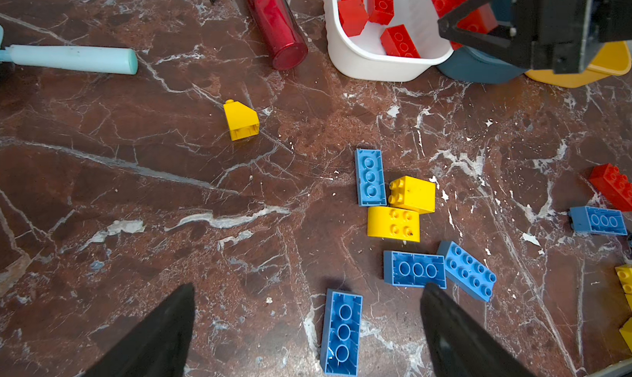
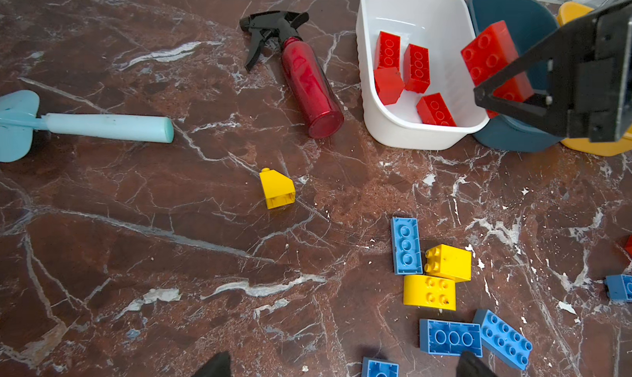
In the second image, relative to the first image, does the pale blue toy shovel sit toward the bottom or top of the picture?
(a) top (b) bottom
(b) bottom
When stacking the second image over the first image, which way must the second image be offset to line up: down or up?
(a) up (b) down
(a) up
